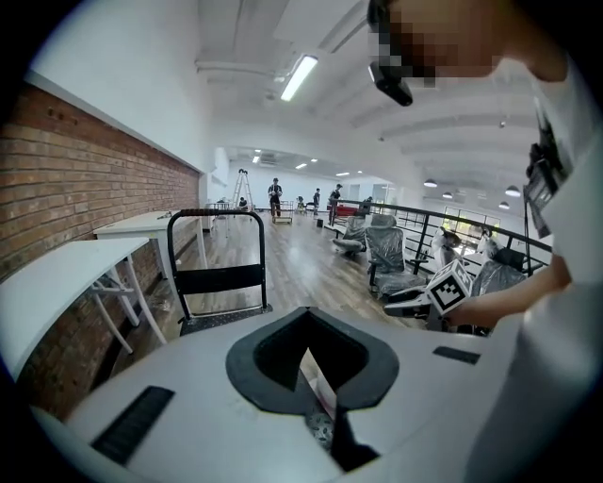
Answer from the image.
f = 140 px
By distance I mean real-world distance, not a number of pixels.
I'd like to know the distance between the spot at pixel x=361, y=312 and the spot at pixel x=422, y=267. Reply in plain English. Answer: distance from the spot at pixel x=361, y=312 to the spot at pixel x=422, y=267 is roughly 5.8 ft
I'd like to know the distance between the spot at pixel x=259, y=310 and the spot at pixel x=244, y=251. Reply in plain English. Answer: distance from the spot at pixel x=259, y=310 to the spot at pixel x=244, y=251 is roughly 5.3 ft
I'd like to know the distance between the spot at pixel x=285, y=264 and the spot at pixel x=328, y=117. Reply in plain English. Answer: distance from the spot at pixel x=285, y=264 to the spot at pixel x=328, y=117 is roughly 13.7 ft
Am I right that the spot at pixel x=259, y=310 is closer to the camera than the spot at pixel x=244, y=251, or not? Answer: Yes
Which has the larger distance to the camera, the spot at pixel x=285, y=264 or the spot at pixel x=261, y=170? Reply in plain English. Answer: Of the pair the spot at pixel x=285, y=264 and the spot at pixel x=261, y=170, the one farther out is the spot at pixel x=261, y=170.
